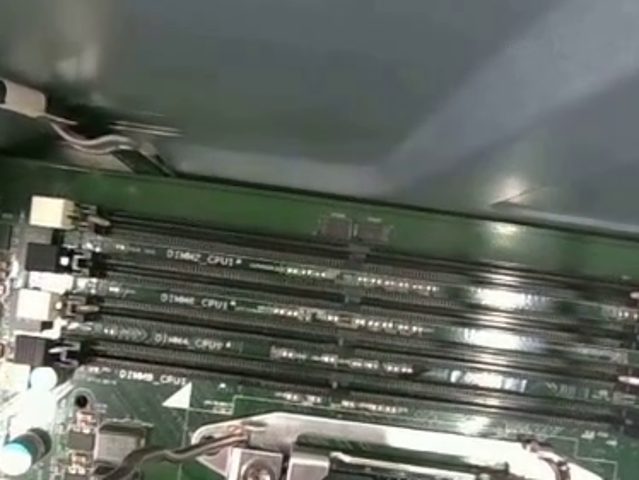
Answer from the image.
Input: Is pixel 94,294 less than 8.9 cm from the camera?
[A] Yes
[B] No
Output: [B] No
